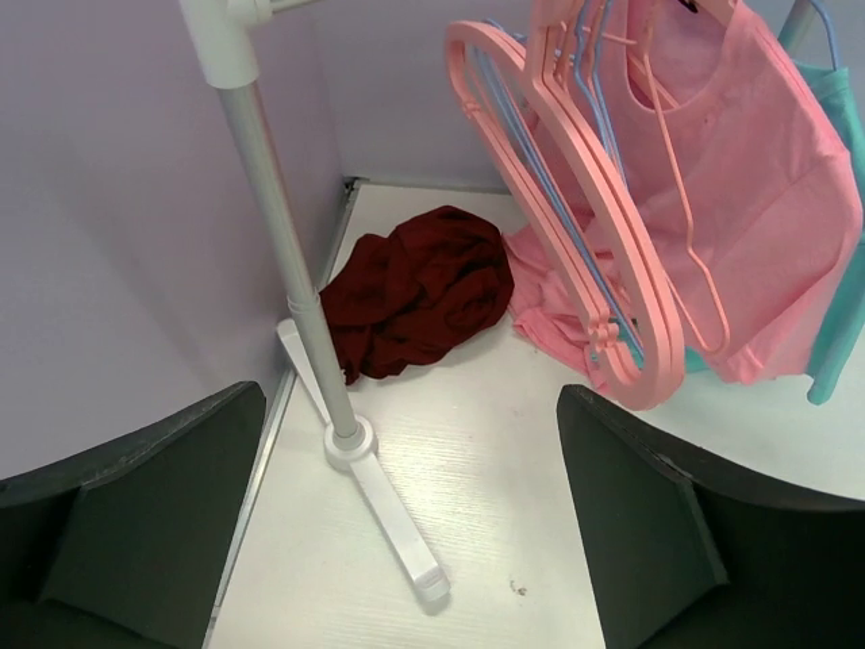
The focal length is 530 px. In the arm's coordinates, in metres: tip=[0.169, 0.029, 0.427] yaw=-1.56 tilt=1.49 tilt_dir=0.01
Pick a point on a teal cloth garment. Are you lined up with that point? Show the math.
Teal cloth garment: at (841, 319)
Spot straight below the gripper: (442, 608)
Gap right in the image ≈ 0.323 m
Gap up in the image ≈ 0.177 m
Image right, in the arm's axes = (cos(yaw), sin(yaw)) = (cos(-1.56), sin(-1.56)) = (0.011, -1.000)
Image up, in the arm's axes = (-sin(yaw), cos(yaw)) = (1.000, 0.011)
Move = gap right × image right + gap up × image up = 0.323 × (0.011, -1.000) + 0.177 × (1.000, 0.011) = (0.181, -0.321) m
Goal = tip + move = (0.169, 0.029) + (0.181, -0.321) = (0.350, -0.292) m
Distance to move = √(0.181² + (-0.321)²) = 0.369 m
Lined up (within 0.02 m)? 0.369 ≥ 0.02, so no
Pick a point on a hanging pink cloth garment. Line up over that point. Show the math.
Hanging pink cloth garment: at (737, 203)
Spot straight below the gripper: (442, 608)
Gap right in the image ≈ 0.250 m
Gap up in the image ≈ 0.262 m
Image right, in the arm's axes = (cos(yaw), sin(yaw)) = (cos(-1.56), sin(-1.56)) = (0.011, -1.000)
Image up, in the arm's axes = (-sin(yaw), cos(yaw)) = (1.000, 0.011)
Move = gap right × image right + gap up × image up = 0.250 × (0.011, -1.000) + 0.262 × (1.000, 0.011) = (0.265, -0.247) m
Goal = tip + move = (0.169, 0.029) + (0.265, -0.247) = (0.434, -0.218) m
Distance to move = √(0.265² + (-0.247)²) = 0.362 m
Lined up before the move (within 0.02 m)? 0.362 ≥ 0.02, so no
